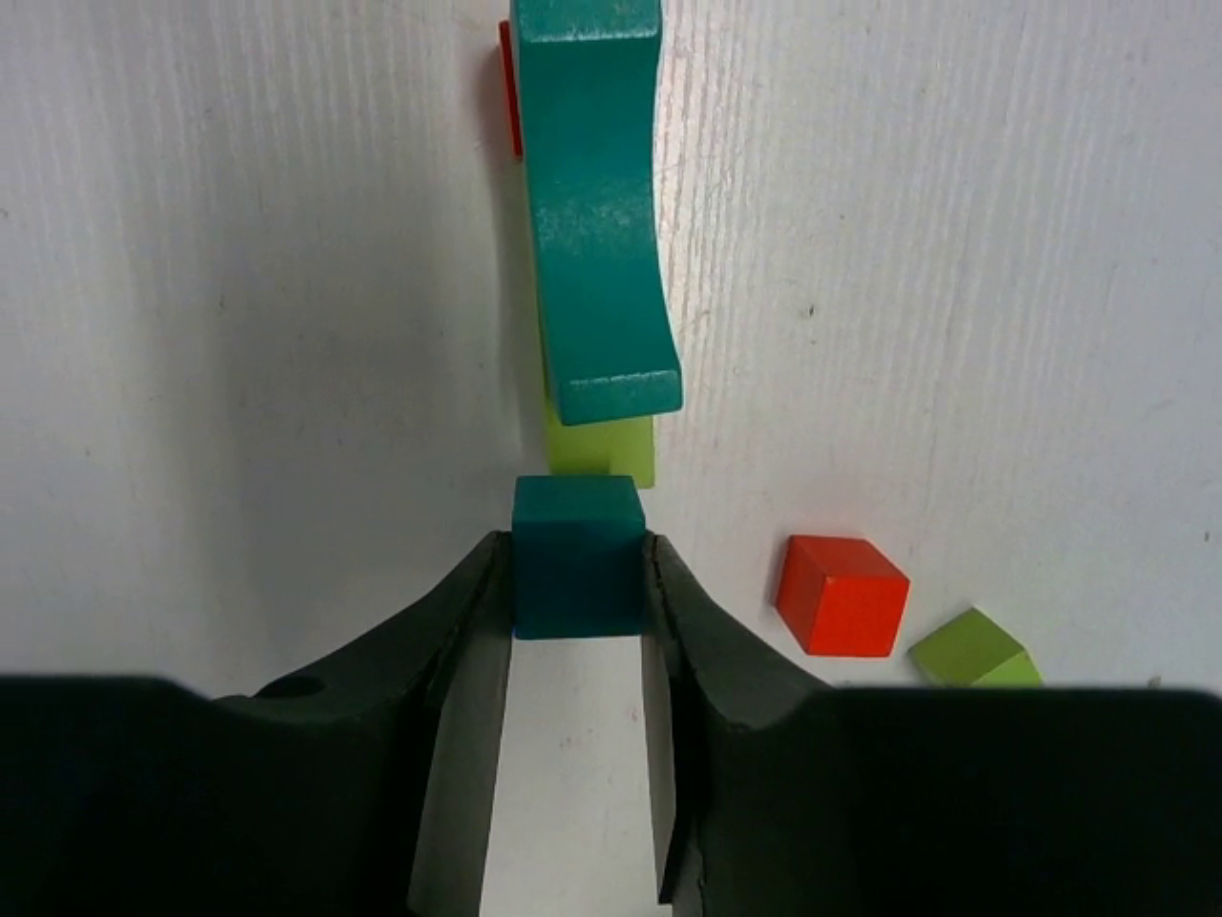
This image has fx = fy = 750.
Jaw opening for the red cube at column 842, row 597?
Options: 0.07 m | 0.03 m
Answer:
0.03 m
